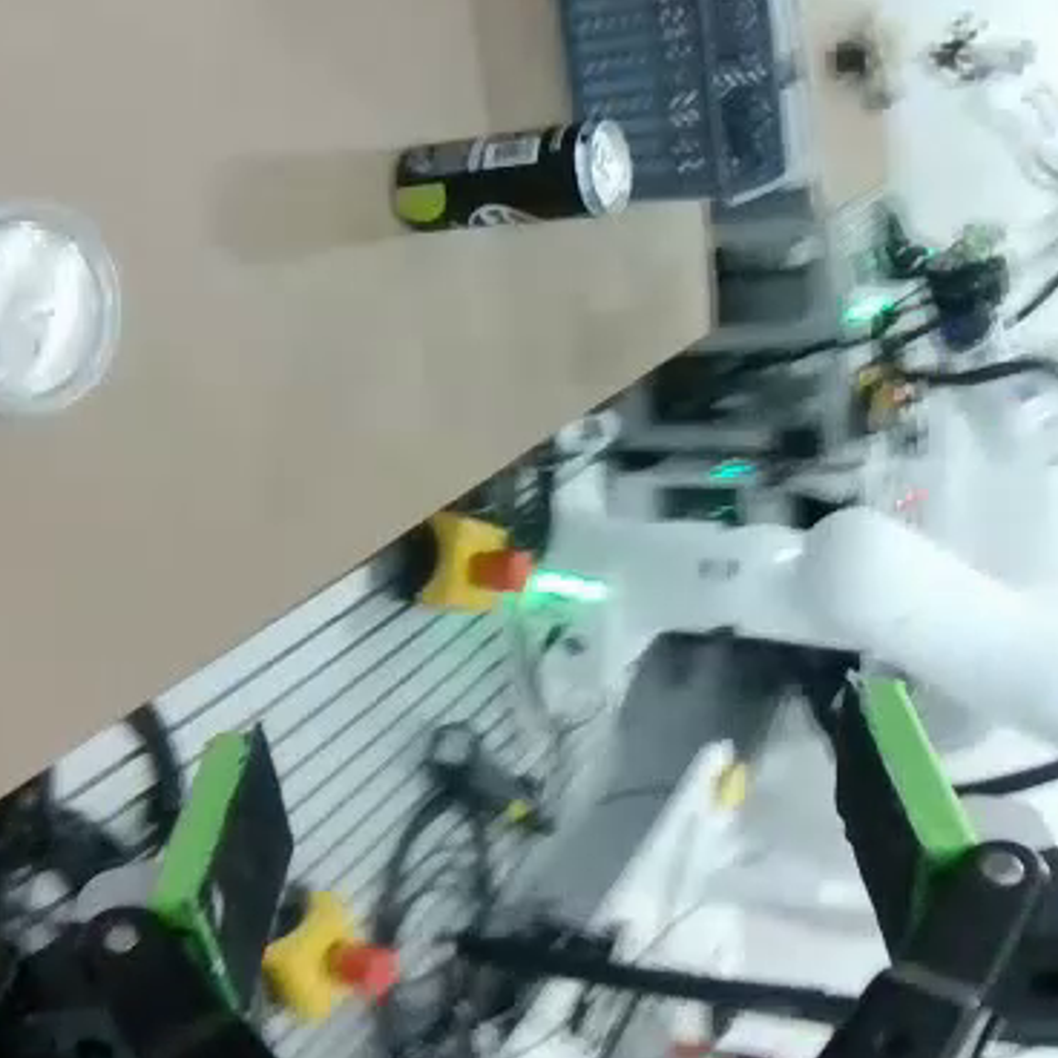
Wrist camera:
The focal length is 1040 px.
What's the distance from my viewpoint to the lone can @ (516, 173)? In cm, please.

59.7 centimetres from the camera.

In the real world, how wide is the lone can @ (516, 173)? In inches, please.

My estimate is 2.1 inches.

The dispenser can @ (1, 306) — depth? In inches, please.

Maybe 9.6 inches.

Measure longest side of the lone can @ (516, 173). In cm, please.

Roughly 14.8 centimetres at its longest.

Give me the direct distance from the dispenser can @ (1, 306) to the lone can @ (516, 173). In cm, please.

39.2 centimetres or so.

